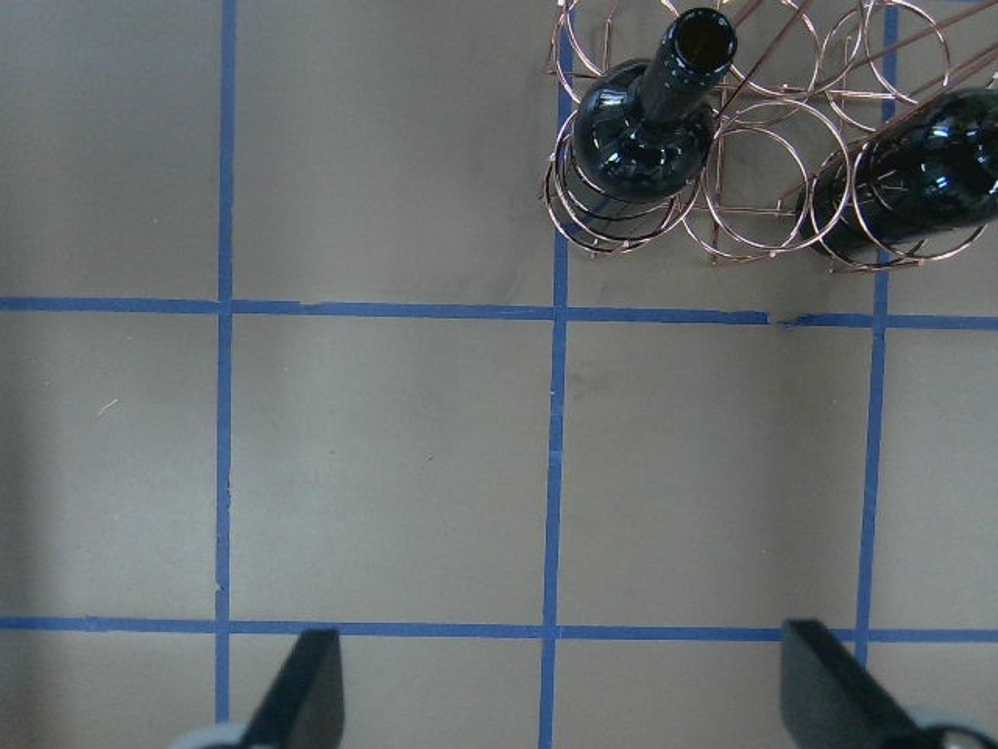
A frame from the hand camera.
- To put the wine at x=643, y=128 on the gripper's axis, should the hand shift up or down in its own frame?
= Up.
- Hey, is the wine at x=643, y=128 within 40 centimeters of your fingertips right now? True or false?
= True.
